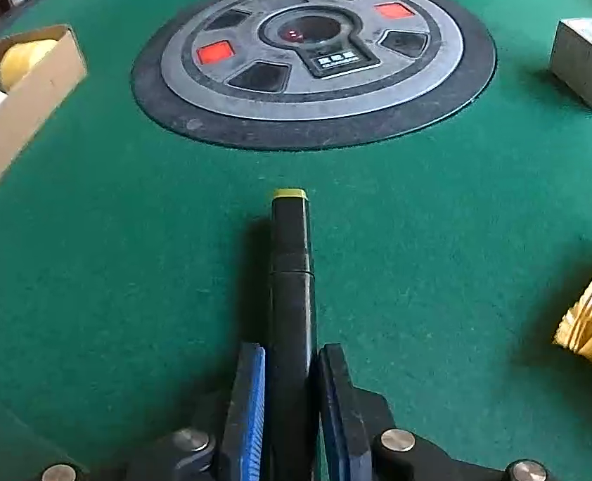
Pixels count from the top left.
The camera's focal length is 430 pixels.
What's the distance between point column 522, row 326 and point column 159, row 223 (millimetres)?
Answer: 145 millimetres.
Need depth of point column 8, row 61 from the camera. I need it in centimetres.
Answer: 21.9 centimetres.
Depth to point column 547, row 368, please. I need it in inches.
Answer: 4.7 inches.
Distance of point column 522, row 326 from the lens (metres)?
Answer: 0.130 metres.
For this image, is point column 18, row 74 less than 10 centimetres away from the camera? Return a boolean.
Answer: False
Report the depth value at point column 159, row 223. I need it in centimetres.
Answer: 17.3 centimetres.
